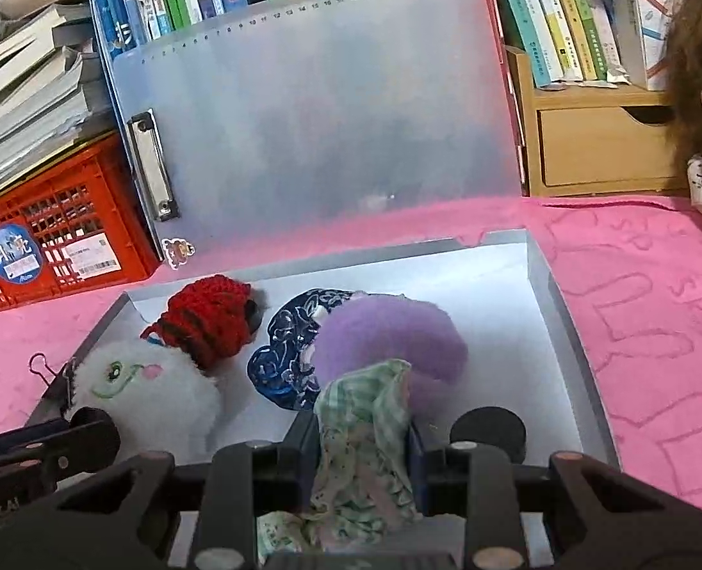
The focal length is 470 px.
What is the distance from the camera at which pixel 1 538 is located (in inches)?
1.90

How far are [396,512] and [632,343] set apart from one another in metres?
0.18

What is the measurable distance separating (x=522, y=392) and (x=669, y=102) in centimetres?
30.9

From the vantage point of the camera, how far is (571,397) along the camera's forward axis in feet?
0.67

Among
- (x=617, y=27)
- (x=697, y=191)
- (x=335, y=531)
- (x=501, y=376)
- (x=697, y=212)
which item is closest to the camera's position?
(x=335, y=531)

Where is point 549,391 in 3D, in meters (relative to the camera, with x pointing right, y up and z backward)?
(0.096, -0.051, -0.213)

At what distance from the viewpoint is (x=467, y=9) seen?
1.056 feet

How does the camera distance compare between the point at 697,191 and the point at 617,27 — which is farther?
the point at 617,27

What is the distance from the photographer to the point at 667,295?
0.819ft

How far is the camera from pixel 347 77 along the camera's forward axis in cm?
36.1

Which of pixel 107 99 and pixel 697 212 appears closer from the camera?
pixel 697 212

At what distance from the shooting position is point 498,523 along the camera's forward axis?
2.52 inches

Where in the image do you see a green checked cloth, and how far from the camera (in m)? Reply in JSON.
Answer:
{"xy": [363, 451], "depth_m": 0.127}

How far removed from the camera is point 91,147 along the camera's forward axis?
14.91 inches

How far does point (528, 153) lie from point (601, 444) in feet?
0.95

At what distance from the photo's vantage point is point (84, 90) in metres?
0.36

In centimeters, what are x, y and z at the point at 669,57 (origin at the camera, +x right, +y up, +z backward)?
(26.6, 19.6, -30.2)

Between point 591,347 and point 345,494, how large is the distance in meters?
0.17
